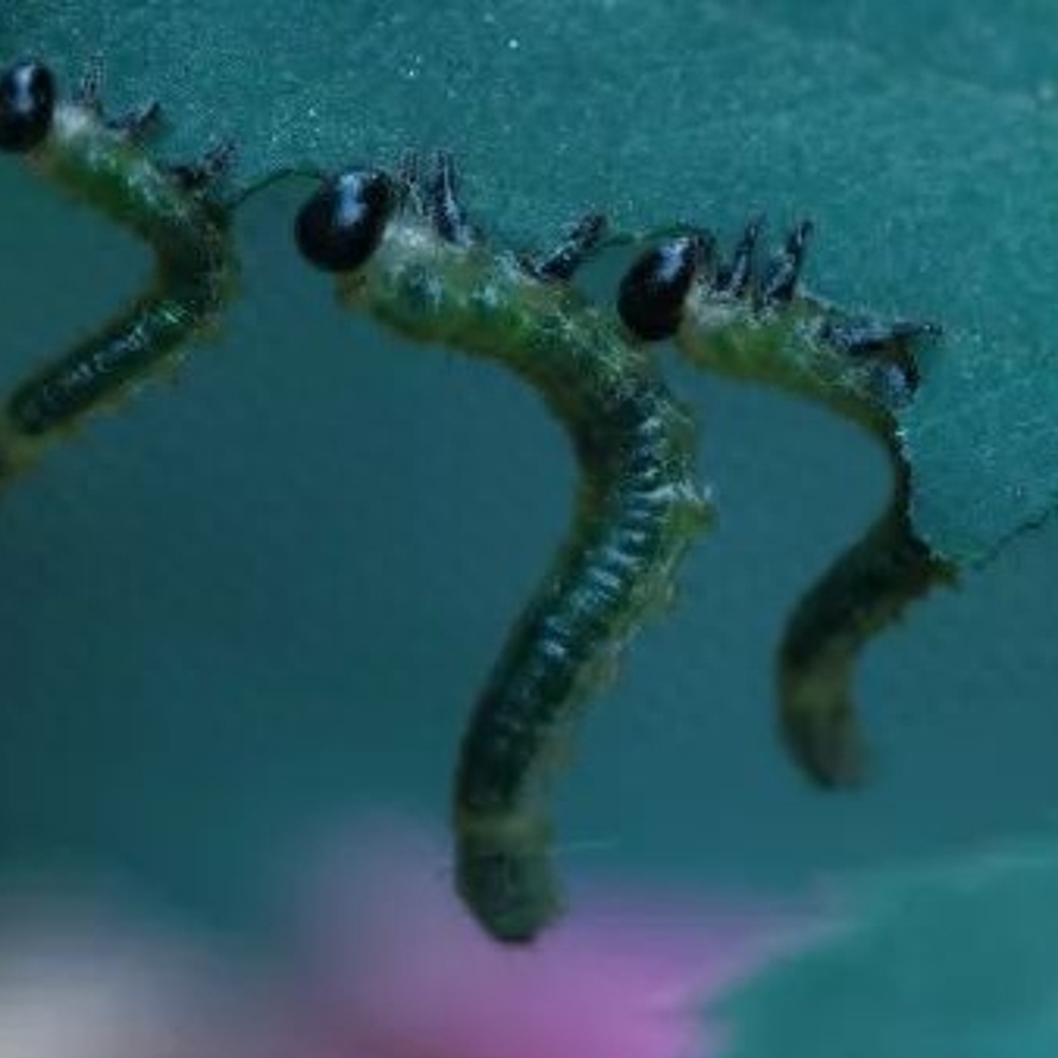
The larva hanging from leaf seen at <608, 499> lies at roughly 6.8 centimeters from the camera.
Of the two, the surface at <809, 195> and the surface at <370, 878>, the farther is the surface at <370, 878>.
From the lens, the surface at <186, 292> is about 6.6 centimeters away.
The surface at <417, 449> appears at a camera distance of 8.1 centimeters.
